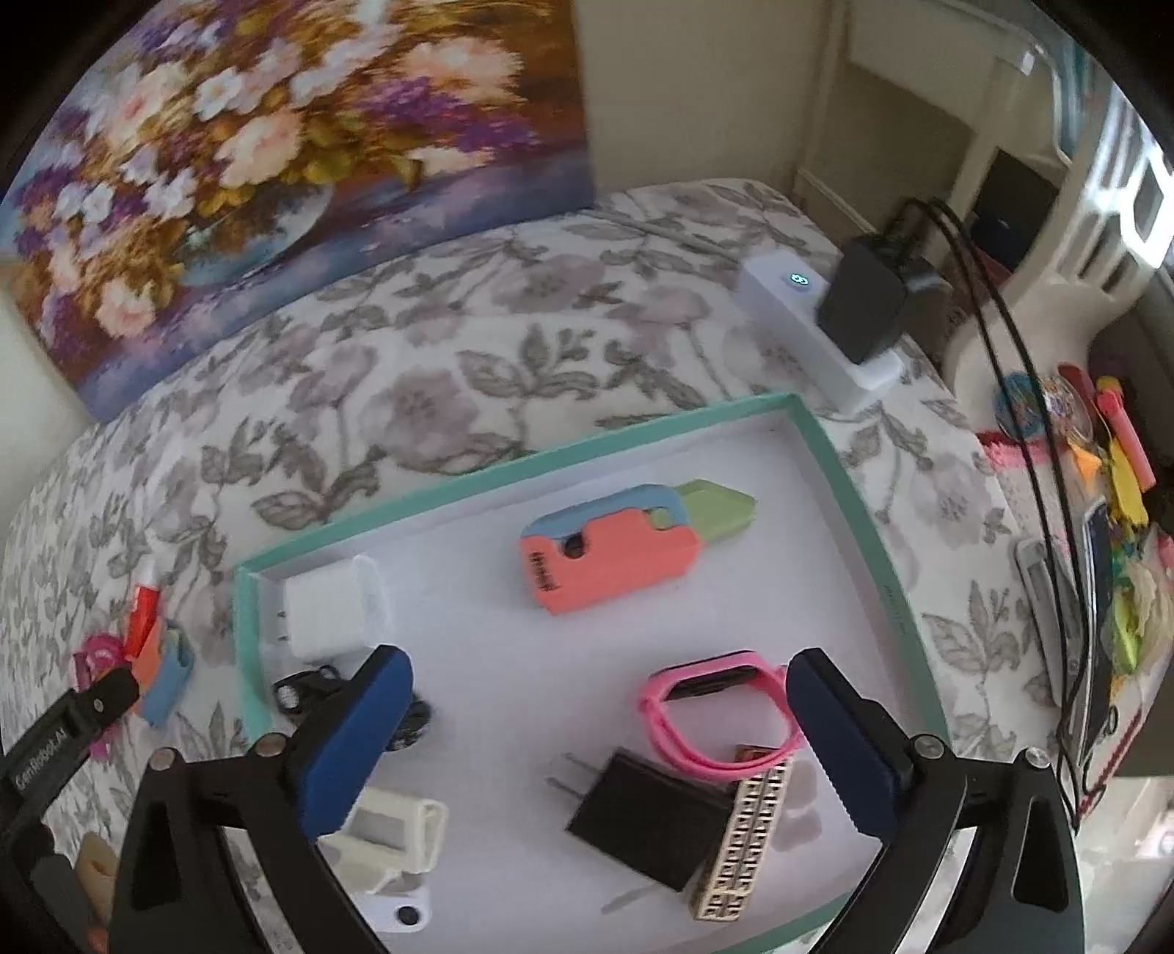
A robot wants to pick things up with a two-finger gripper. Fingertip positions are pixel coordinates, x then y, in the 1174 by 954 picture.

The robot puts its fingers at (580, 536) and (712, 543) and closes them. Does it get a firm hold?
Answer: No

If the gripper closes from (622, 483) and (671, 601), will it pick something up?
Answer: Yes

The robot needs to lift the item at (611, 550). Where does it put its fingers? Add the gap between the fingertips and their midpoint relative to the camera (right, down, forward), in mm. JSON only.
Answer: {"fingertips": [[620, 485], [652, 606]], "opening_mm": 57, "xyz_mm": [18, 12, 195]}

